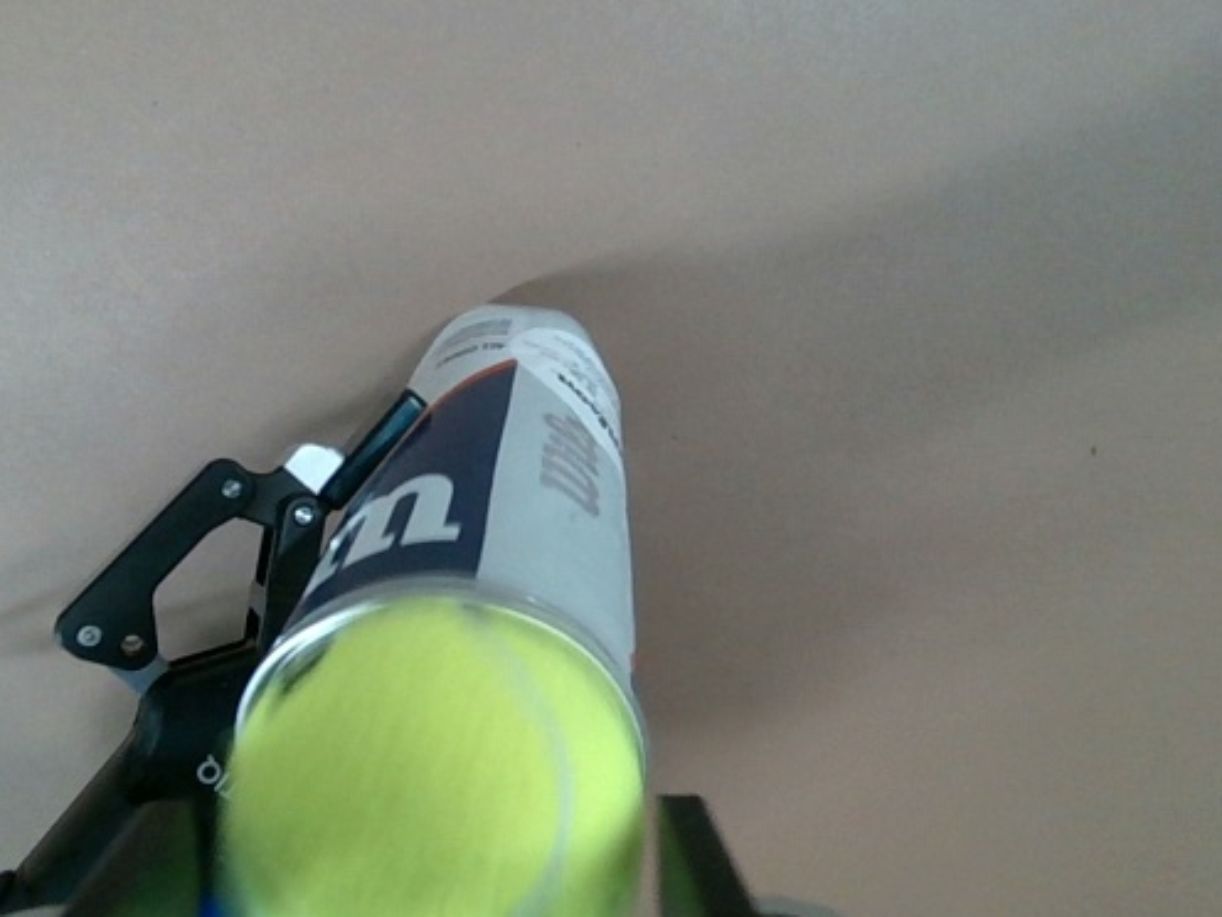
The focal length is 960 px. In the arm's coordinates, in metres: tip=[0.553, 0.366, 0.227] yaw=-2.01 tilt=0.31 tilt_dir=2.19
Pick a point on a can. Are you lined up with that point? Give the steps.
Can: at (508, 504)
Where the gripper would land: (426, 826)
Offset right in the image ≈ 0.009 m
Offset up in the image ≈ 0.042 m
Image right, in the arm's axes = (cos(yaw), sin(yaw)) = (cos(-2.01), sin(-2.01)) = (-0.425, -0.905)
Image up, in the arm's axes = (-sin(yaw), cos(yaw)) = (0.905, -0.425)
Move = offset right × image right + offset up × image up = 0.009 × (-0.425, -0.905) + 0.042 × (0.905, -0.425) = (0.034, -0.026) m
Goal = tip + move = (0.553, 0.366) + (0.034, -0.026) = (0.587, 0.340) m
Distance to move = √(0.034² + (-0.026)²) = 0.043 m
Lined up (within 0.02 m)? 0.043 ≥ 0.02, so no
